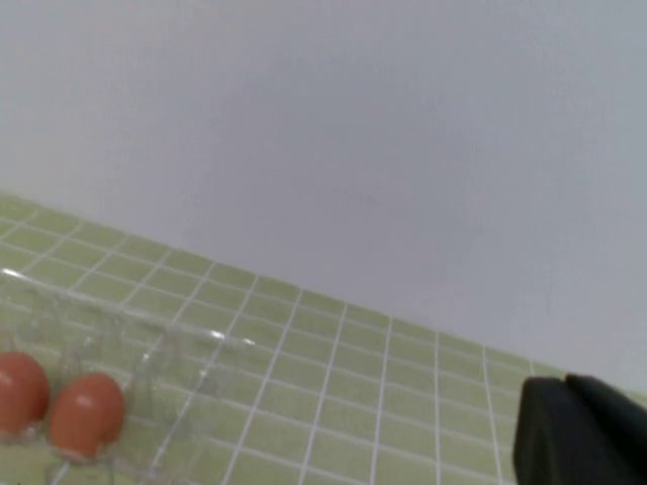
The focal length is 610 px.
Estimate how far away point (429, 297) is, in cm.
60.6
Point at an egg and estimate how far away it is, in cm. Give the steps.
Location: (86, 414)
Opposite edges: (56, 400), (121, 427)
Size in the image = √((121 − 56)² + (427 − 400)²) = 70 px
Actual size ≈ 4.4 cm
Distance = focal length × actual size / size in the image = 610 × 4.4 / 70 = 38.3 cm
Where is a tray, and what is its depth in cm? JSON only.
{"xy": [193, 354], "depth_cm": 49.9}
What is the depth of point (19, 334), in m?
0.47
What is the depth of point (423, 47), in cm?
50.1
